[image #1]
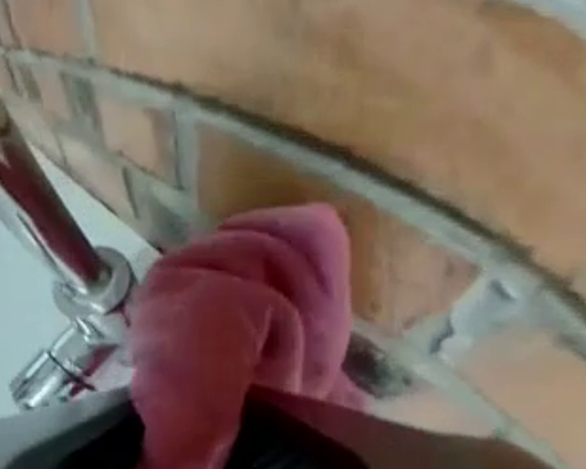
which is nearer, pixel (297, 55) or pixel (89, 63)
It's pixel (297, 55).
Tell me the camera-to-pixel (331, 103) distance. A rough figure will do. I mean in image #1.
I'd estimate 0.07 m.
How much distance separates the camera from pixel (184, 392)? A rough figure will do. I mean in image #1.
Its depth is about 0.07 m.
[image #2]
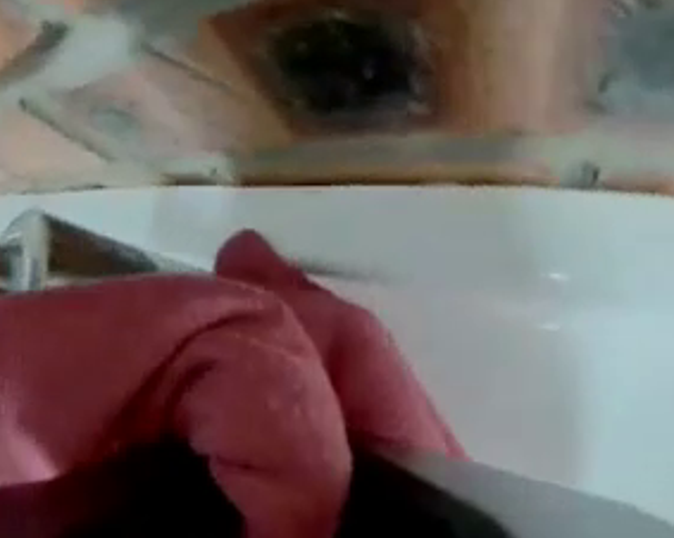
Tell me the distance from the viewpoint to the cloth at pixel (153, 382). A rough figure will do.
The depth is 0.08 m.
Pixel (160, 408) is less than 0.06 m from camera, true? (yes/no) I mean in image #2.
No.
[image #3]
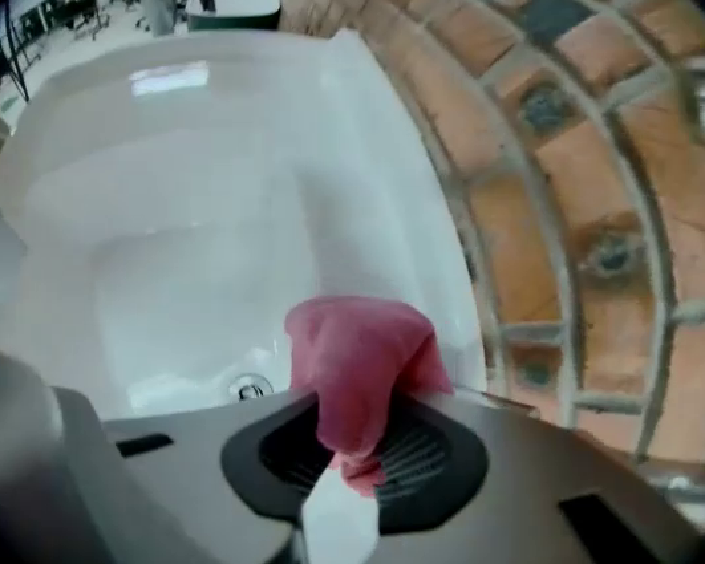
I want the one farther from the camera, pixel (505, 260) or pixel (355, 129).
Pixel (355, 129) is the farther one.
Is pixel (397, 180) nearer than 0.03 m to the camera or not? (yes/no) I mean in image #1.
No.
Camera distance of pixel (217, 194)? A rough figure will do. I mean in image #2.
Pixel (217, 194) sits about 0.12 m away.
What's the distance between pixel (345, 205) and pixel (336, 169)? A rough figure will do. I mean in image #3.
Looks like 0.04 m.
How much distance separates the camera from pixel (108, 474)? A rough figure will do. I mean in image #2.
Looks like 0.06 m.
